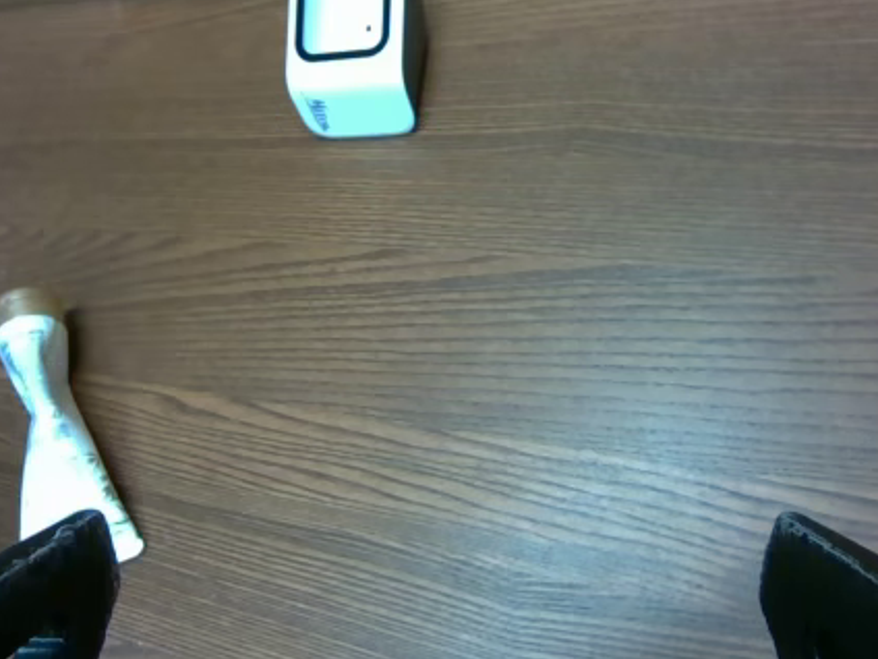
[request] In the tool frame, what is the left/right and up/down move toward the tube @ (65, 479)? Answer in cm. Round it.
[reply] Left: 25 centimetres; down: 22 centimetres
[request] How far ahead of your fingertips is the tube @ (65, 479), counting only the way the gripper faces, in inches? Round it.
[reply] About 11 inches
